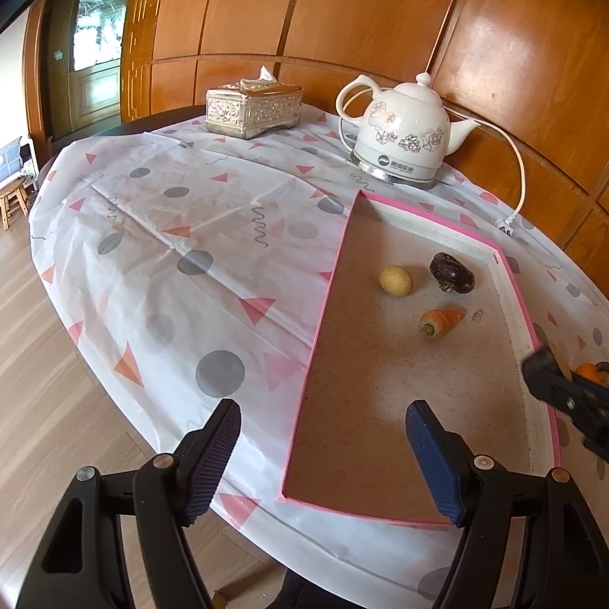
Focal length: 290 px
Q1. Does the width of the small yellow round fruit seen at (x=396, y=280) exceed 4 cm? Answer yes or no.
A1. No

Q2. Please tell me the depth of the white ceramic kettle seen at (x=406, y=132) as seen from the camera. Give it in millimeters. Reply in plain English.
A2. In this image, the depth of the white ceramic kettle seen at (x=406, y=132) is roughly 334 mm.

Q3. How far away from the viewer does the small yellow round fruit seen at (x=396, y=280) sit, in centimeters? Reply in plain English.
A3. The small yellow round fruit seen at (x=396, y=280) sits 21.6 cm from the camera.

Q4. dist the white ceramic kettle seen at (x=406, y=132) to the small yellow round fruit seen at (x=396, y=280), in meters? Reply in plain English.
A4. Measured point to point, the white ceramic kettle seen at (x=406, y=132) and the small yellow round fruit seen at (x=396, y=280) are 0.279 m apart.

